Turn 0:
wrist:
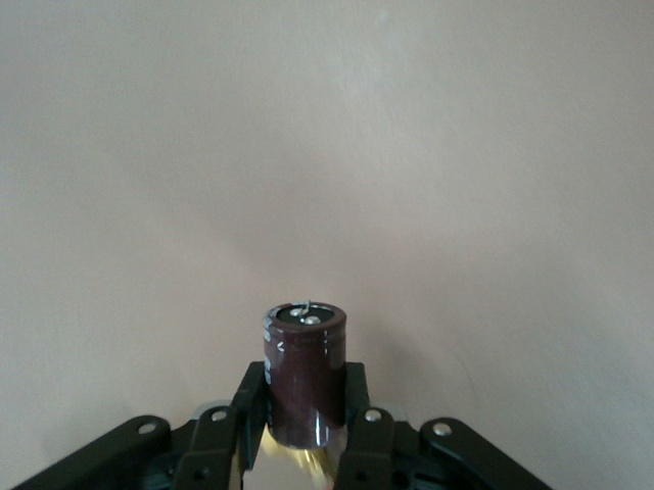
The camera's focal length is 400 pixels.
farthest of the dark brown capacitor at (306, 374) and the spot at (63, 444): The spot at (63, 444)
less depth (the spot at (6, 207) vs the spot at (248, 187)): The spot at (248, 187)
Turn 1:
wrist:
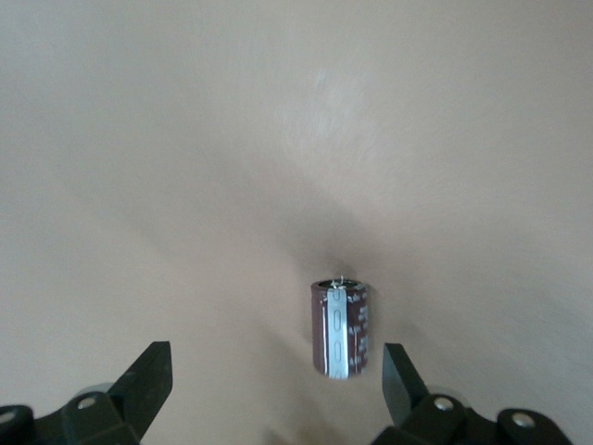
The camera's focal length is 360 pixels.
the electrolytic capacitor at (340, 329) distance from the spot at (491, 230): 9.4 centimeters
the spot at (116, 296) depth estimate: 25.2 centimeters
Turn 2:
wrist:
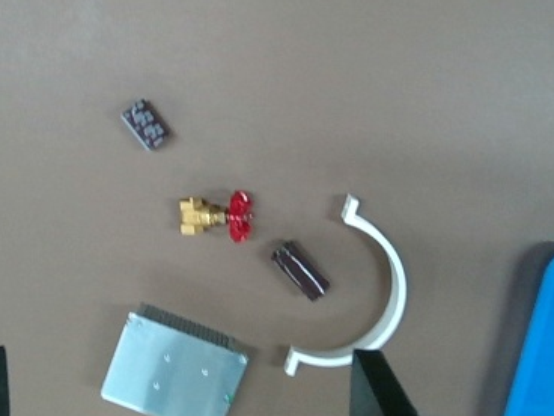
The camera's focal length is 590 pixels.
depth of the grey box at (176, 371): 61.0 centimeters
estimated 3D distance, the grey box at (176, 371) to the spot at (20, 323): 18.4 centimeters
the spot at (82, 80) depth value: 58.2 centimeters
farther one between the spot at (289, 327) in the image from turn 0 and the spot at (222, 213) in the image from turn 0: The spot at (222, 213) in the image from turn 0
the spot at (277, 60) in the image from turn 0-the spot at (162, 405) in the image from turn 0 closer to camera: The spot at (277, 60) in the image from turn 0
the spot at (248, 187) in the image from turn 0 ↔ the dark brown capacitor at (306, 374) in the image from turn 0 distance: 14.8 centimeters
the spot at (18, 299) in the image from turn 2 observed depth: 62.2 centimeters
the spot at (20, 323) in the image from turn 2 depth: 62.8 centimeters
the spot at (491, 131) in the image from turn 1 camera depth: 18.4 centimeters
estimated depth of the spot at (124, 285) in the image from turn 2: 62.8 centimeters
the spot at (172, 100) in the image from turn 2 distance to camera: 59.3 centimeters
